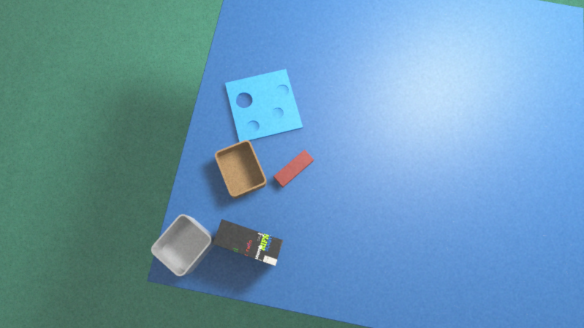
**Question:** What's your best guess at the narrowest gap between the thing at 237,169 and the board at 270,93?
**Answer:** 7 mm

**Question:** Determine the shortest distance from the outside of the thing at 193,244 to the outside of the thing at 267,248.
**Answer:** 7 mm

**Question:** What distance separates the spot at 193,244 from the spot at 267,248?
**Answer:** 204 mm

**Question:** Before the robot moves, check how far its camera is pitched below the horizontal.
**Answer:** 76 degrees

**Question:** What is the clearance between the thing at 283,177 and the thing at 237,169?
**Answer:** 21 mm

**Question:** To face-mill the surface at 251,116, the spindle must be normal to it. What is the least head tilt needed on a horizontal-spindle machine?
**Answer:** 89 degrees

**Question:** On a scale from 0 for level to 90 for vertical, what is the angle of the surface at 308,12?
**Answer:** 0 degrees

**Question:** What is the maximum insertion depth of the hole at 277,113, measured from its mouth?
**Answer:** 5 mm

